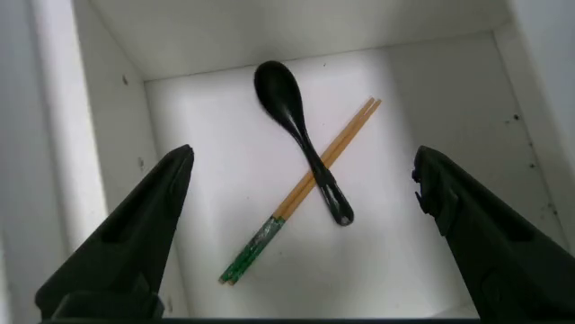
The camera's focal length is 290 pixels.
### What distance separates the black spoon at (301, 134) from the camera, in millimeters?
280 mm

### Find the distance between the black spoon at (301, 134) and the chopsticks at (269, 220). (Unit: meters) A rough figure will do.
0.09 m

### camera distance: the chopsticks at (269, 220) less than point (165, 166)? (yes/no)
no

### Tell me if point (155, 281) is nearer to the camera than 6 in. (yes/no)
yes

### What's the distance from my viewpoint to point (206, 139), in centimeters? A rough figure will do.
27 cm

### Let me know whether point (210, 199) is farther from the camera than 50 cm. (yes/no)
no

